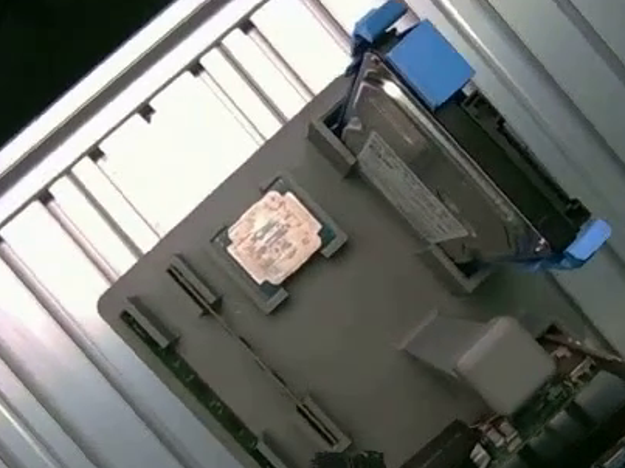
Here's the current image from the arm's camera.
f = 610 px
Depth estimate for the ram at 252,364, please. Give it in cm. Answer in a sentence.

The distance from the camera to the ram at 252,364 is 35.5 cm.

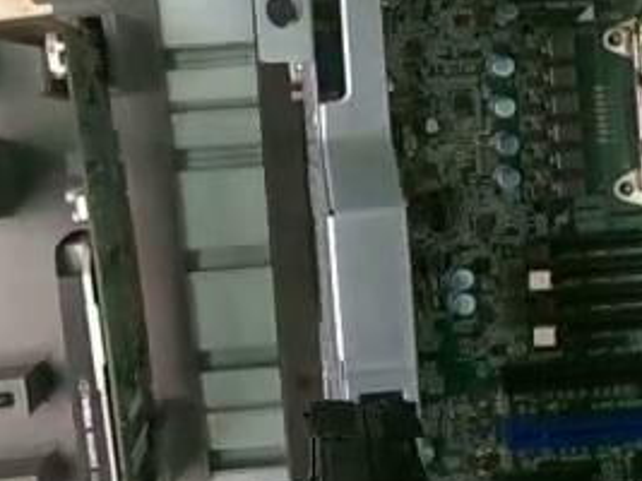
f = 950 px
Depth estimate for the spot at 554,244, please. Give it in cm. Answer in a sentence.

The distance from the camera to the spot at 554,244 is 35.6 cm.

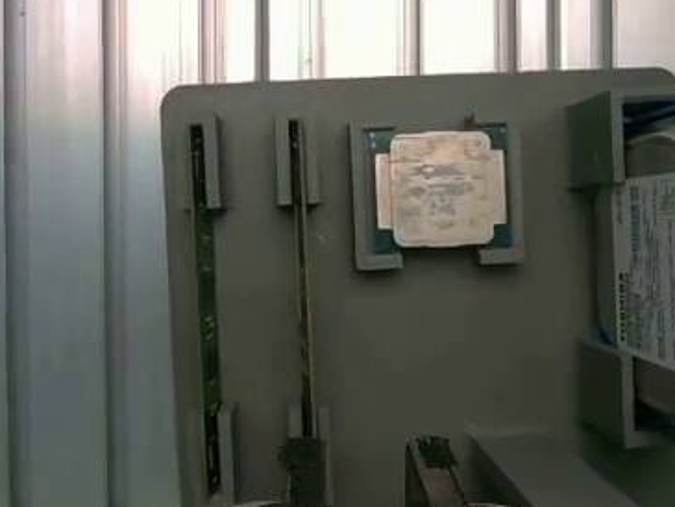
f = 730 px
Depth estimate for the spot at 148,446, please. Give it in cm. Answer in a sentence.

The distance from the camera to the spot at 148,446 is 29.1 cm.

